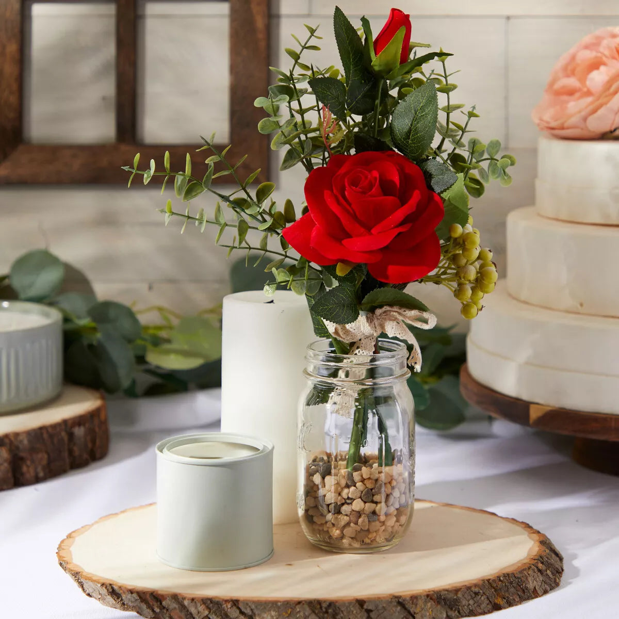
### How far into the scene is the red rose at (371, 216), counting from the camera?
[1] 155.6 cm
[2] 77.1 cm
2

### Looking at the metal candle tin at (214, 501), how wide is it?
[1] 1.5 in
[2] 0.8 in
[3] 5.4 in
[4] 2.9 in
4

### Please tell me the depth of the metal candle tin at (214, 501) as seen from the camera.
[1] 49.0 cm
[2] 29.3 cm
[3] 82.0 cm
3

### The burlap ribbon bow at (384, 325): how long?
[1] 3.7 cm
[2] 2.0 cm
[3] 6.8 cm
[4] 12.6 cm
3

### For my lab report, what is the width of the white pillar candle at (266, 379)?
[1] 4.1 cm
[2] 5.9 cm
2

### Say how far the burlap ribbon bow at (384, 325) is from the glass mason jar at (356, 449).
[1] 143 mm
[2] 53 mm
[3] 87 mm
3

